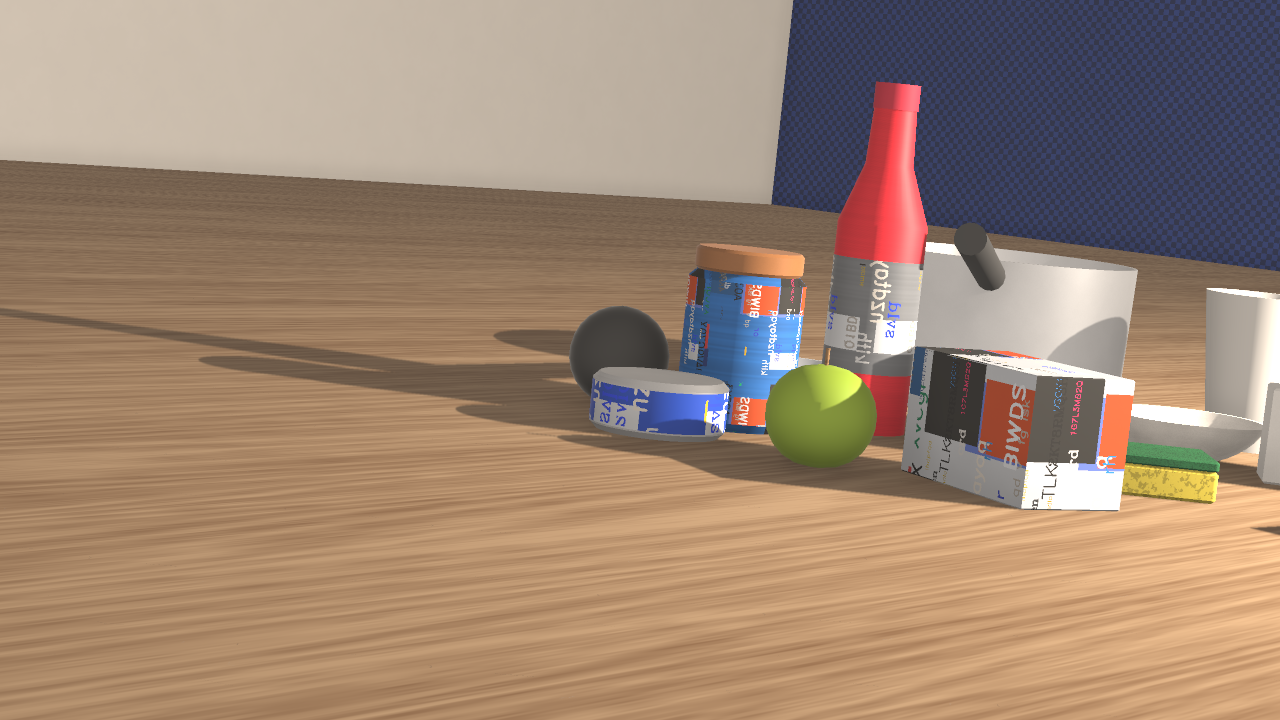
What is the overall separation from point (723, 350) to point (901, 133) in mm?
195

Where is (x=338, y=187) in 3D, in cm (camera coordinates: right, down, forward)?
(-53.5, -30.6, 429.6)

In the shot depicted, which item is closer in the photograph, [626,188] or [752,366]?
[752,366]

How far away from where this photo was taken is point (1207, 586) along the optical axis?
3.799 feet

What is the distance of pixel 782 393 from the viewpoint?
1.40 metres

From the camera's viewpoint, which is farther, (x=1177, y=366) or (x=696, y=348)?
(x=1177, y=366)

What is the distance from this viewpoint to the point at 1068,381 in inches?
52.80

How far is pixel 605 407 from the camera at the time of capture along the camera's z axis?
147.7 cm

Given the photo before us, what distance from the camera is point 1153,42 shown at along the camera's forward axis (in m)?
5.04

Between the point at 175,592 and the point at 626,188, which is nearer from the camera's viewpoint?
the point at 175,592

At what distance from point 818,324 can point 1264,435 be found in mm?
889

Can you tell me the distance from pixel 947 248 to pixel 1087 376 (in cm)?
59.0

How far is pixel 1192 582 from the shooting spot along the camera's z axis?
1165 millimetres

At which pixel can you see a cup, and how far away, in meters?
(1241, 352), 1.706 meters

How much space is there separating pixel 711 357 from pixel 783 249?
224.7 cm

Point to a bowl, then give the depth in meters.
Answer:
[1190,435], 1.608 meters

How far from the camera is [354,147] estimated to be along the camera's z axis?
182.86 inches

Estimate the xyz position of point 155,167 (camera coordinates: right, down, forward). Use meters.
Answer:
(-0.858, -0.341, 4.288)

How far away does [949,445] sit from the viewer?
55.20 inches
